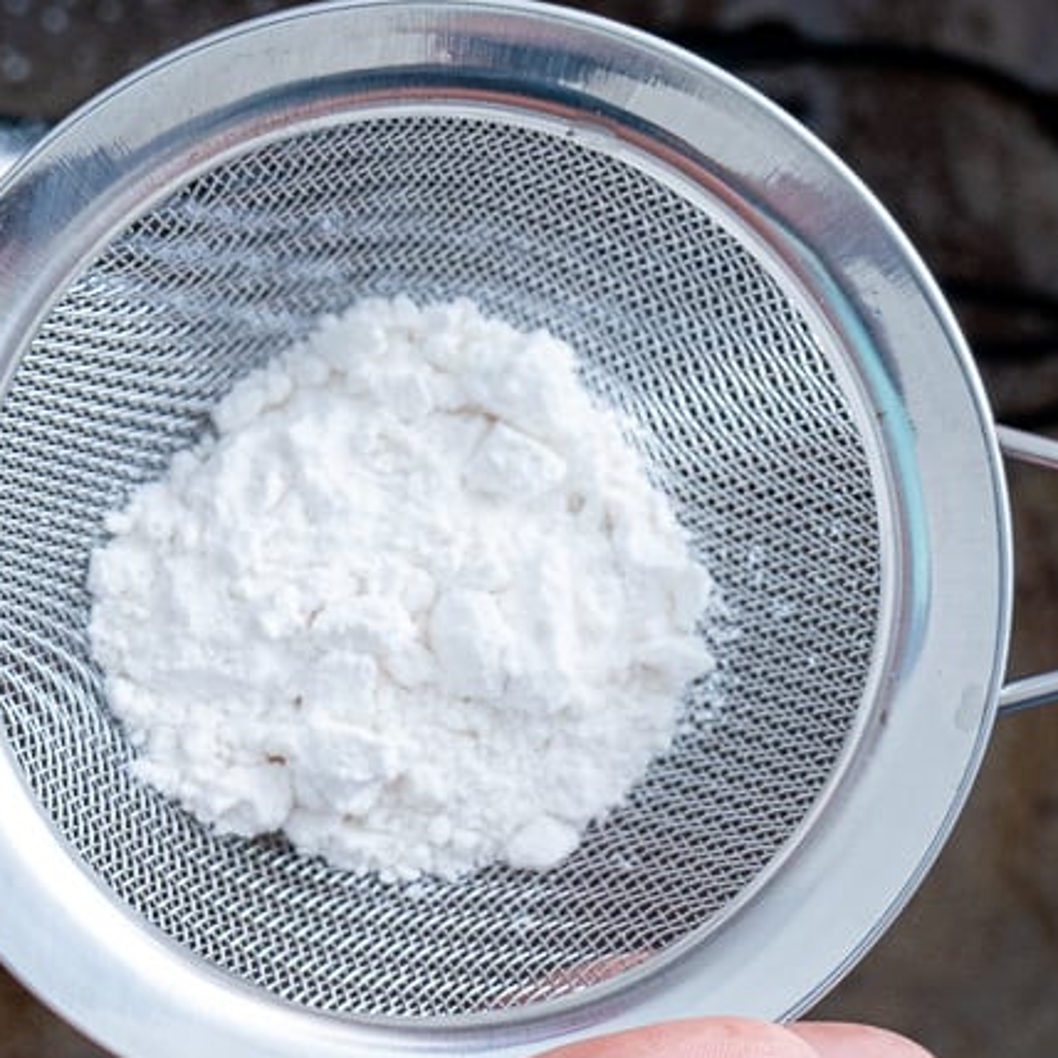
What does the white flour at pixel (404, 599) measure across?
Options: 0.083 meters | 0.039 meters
0.039 meters
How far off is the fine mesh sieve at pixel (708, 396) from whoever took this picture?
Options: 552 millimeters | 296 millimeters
296 millimeters
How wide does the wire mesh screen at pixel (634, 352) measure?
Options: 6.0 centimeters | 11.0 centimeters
6.0 centimeters
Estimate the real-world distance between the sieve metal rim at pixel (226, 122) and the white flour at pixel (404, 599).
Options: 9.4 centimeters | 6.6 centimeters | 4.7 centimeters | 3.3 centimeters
3.3 centimeters
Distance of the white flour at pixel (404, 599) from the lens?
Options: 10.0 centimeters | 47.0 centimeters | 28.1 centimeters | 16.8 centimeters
28.1 centimeters
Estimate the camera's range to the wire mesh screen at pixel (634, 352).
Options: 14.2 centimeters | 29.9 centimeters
29.9 centimeters
